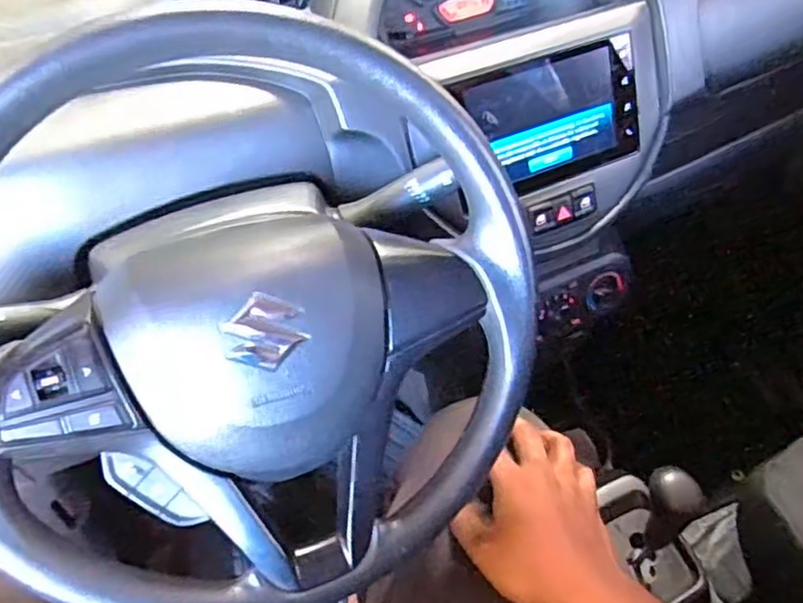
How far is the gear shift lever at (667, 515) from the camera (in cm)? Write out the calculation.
Opposite edges: (694, 479), (628, 561)
Real size ≈ 10.5 cm
Size in pixels = √((694 − 628)² + (561 − 479)²) = 105 px
Focal length ≈ 660 px
Distance from the camera = focal length × real size / size in pixels = 660 × 10.5 / 105 = 66.0 cm
